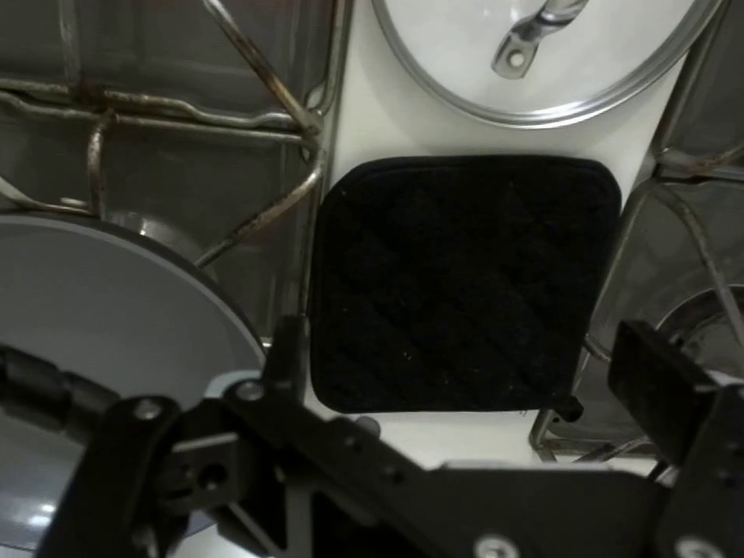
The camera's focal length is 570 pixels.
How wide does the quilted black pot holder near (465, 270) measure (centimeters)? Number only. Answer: 16.9
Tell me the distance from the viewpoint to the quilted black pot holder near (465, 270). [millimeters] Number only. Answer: 323
